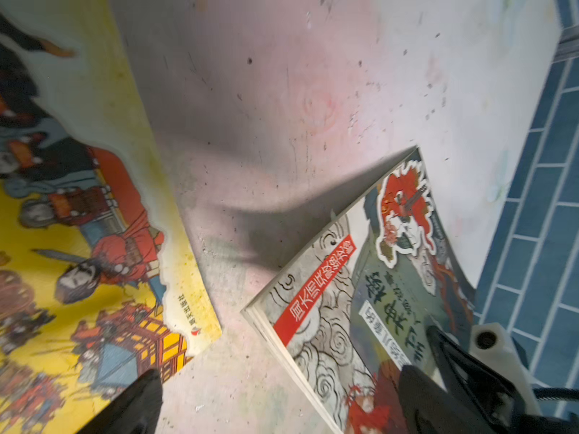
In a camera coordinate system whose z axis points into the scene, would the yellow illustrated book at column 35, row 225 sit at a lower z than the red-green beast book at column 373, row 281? yes
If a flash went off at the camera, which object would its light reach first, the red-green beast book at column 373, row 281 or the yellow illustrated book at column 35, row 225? the yellow illustrated book
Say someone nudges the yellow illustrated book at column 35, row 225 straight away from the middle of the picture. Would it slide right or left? left
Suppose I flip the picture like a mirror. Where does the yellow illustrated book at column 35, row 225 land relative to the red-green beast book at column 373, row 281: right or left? right
